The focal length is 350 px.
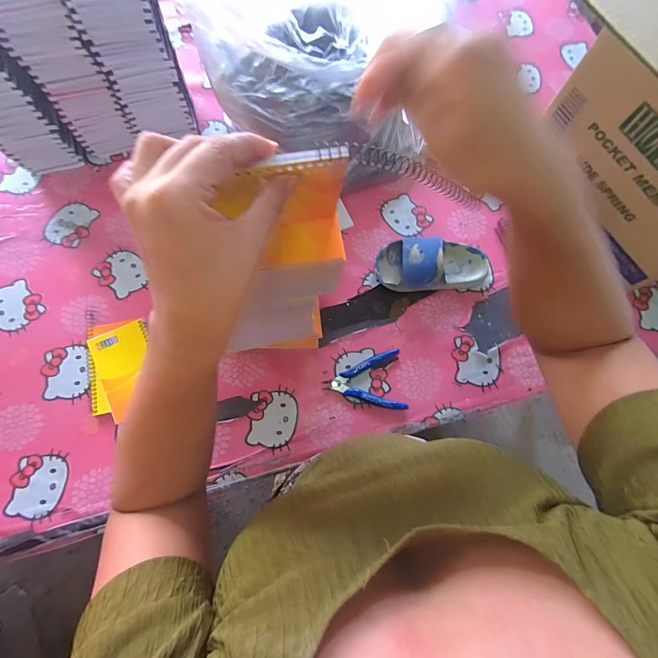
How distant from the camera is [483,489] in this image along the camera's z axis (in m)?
0.219

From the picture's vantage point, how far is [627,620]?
0.145 m

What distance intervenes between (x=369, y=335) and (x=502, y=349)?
0.675 ft

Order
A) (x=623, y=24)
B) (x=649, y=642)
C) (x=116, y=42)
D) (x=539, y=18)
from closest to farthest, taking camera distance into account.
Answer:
1. (x=649, y=642)
2. (x=623, y=24)
3. (x=116, y=42)
4. (x=539, y=18)

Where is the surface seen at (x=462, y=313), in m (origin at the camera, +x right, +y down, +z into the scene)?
(0.213, -0.025, 0.553)

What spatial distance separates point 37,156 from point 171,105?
243 millimetres

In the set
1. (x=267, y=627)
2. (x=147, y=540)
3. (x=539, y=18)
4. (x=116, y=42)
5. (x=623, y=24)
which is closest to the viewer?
(x=267, y=627)

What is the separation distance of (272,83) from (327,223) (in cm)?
30.5

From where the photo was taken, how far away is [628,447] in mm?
211

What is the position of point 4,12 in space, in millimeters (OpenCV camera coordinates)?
(-387, -377, 413)

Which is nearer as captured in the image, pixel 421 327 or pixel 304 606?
pixel 304 606

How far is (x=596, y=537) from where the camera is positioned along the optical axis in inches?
6.98

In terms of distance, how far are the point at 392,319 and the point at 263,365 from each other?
0.693 feet

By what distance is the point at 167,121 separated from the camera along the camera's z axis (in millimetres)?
554

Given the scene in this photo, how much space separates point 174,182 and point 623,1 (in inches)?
17.40

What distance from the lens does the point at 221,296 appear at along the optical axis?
0.186 meters

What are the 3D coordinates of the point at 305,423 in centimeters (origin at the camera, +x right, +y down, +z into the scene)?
(-3.4, 13.6, 49.7)

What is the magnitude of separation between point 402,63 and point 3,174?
0.739 meters

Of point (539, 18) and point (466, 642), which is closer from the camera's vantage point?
point (466, 642)

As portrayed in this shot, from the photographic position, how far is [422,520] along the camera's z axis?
21.5 centimetres

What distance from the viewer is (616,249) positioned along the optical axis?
532 mm

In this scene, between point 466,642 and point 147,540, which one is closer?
point 466,642

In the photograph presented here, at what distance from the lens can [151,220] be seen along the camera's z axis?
0.165 m
